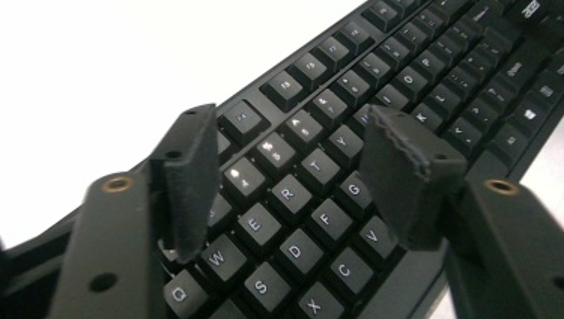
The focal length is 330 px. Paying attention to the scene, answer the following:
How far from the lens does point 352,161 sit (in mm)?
151

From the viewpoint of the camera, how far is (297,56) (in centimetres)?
17.3

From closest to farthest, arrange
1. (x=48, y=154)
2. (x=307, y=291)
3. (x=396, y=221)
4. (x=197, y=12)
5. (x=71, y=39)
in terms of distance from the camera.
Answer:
(x=396, y=221) < (x=307, y=291) < (x=48, y=154) < (x=71, y=39) < (x=197, y=12)

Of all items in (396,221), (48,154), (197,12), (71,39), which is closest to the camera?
(396,221)

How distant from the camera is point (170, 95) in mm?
173

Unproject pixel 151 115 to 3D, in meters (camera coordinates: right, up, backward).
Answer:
(-0.068, 0.023, -0.166)

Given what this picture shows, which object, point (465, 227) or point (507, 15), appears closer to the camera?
point (465, 227)

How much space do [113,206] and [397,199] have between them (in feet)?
0.240

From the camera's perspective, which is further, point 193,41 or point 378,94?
point 193,41

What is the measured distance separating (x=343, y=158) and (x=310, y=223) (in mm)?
34

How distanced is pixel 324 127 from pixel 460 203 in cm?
8.7

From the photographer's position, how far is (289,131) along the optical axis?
15.1 centimetres

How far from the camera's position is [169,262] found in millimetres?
119

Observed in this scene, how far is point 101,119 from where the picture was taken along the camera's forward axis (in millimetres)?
160

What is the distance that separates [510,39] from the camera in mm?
201

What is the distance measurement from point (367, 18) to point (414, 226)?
149 mm

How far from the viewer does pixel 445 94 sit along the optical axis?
174 mm

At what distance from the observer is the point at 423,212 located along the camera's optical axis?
8.4 centimetres

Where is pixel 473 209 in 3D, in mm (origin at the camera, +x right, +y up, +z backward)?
(41, -11, -72)

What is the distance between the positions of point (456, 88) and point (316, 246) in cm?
11.9

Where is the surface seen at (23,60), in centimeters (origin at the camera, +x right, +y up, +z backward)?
(-13.8, 5.3, -16.8)

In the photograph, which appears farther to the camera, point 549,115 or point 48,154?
point 549,115

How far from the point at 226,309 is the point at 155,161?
0.065m
